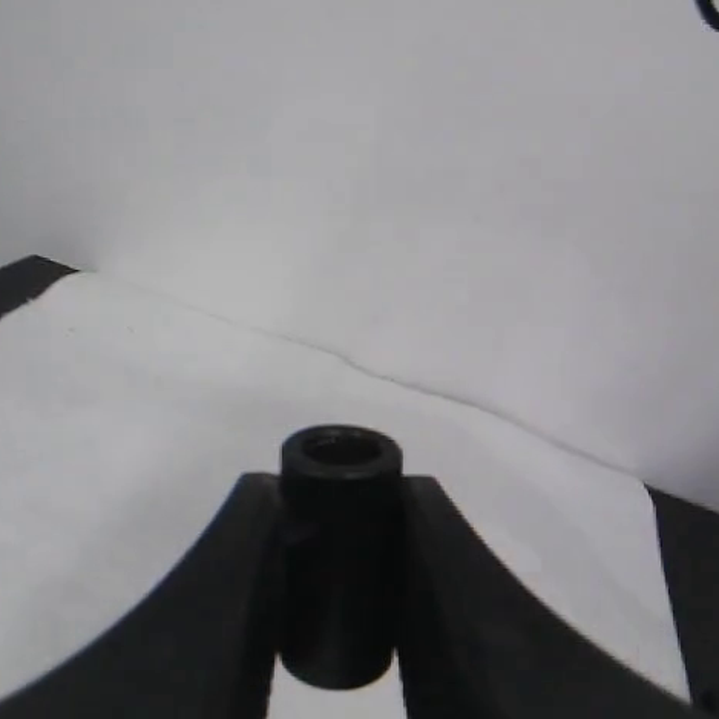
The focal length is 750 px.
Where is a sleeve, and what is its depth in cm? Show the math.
Pixel: (339, 572)
Edge pixels: (342, 425), (345, 688)
Size in pixels = √((345 - 342)² + (688 - 425)²) = 263 px
True size ≈ 3.6 cm
Depth = focal length × true size / size in pixels = 750 × 3.6 / 263 = 10.3 cm
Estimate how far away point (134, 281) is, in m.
0.784
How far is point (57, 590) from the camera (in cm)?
42.4
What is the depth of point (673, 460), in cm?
69.0
